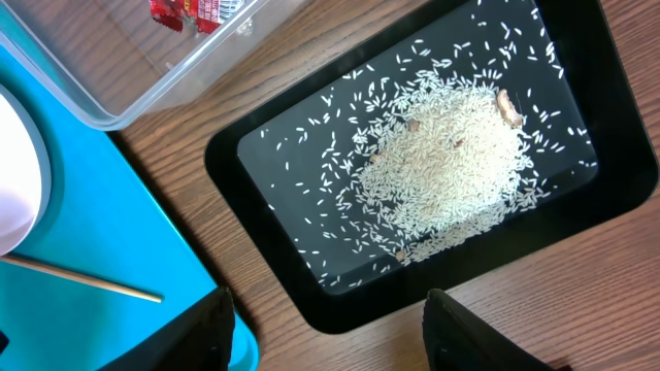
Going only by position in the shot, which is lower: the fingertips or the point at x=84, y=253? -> the fingertips
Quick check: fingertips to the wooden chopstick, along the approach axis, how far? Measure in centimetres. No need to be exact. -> ~19 cm
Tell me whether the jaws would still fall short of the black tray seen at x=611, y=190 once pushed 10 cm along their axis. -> yes
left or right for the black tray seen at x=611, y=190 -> right
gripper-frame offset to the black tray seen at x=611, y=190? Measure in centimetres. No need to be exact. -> right by 22 cm, down by 4 cm and forward by 16 cm
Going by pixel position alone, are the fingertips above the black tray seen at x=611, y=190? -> no
